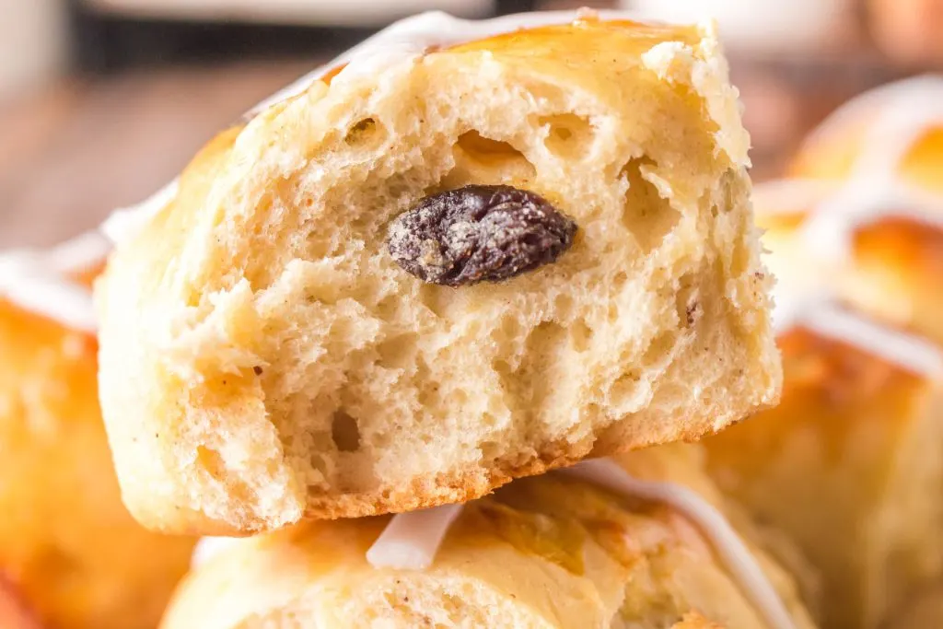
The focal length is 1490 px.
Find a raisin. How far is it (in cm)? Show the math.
Position in the image: (479, 235)
Edge pixels: (387, 242), (576, 226)
Span in the image = sqrt((576 - 387)^2 + (242 - 226)^2) = 190 px
Physical span: about 1.6 cm
Distance = focal length * physical span / span in the image = 1490 * 1.6 / 190 = 12.5 cm
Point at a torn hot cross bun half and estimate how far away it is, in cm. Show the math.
Position in the image: (441, 278)
Edge pixels: (107, 405), (743, 160)
Span in the image = sqrt((743 - 107)^2 + (405 - 160)^2) = 682 px
Physical span: about 5.9 cm
Distance = focal length * physical span / span in the image = 1490 * 5.9 / 682 = 12.9 cm
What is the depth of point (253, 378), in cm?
12.9
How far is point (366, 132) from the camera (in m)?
0.128
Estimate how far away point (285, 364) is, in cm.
13.0
